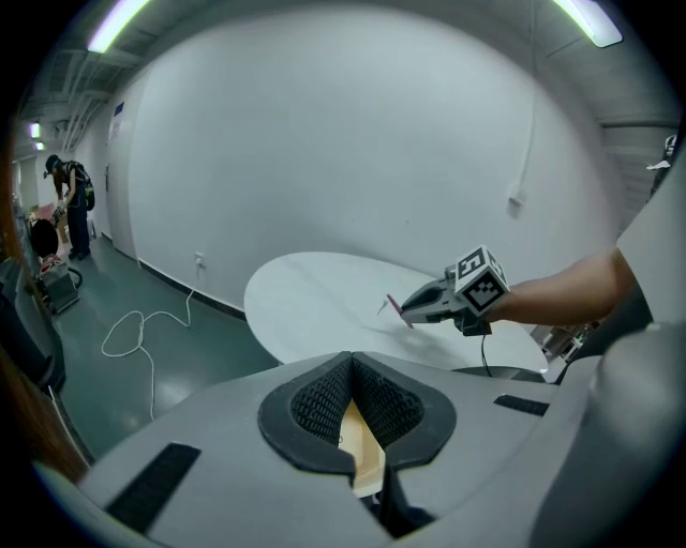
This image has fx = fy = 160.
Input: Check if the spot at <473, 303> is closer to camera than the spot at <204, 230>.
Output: Yes.
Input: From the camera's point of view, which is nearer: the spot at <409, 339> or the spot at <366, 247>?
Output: The spot at <409, 339>.
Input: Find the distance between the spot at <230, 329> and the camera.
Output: Approximately 102.2cm.
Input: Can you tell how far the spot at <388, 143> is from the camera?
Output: Approximately 58.9cm.
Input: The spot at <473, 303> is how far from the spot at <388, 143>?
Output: Approximately 72.2cm.
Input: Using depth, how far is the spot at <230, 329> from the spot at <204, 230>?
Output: Approximately 72.4cm.
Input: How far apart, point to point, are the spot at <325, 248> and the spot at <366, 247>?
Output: Approximately 20.6cm.
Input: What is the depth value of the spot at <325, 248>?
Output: Approximately 81.4cm.
